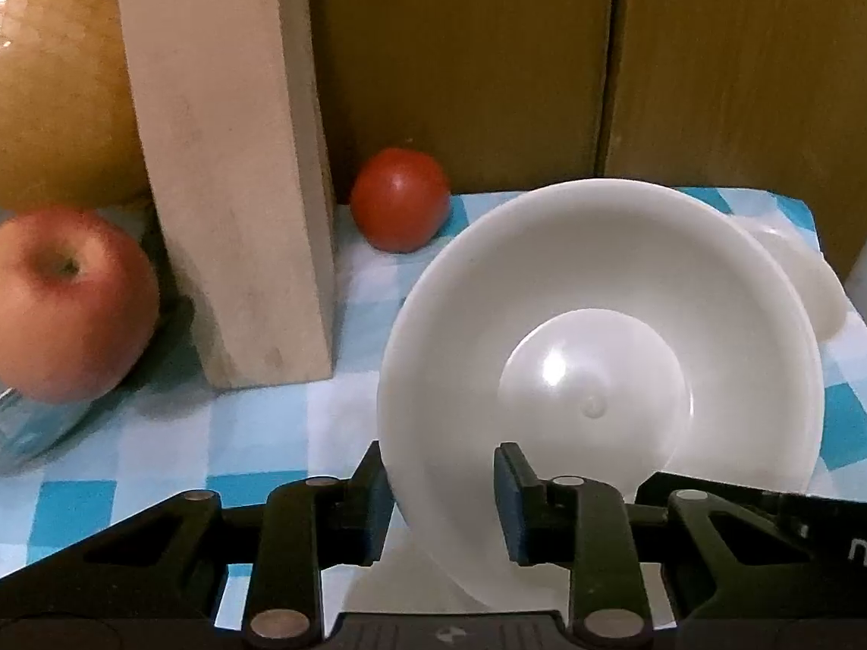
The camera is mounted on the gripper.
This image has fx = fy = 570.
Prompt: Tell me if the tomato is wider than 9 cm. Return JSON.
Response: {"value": false}

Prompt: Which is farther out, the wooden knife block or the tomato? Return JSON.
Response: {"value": "tomato"}

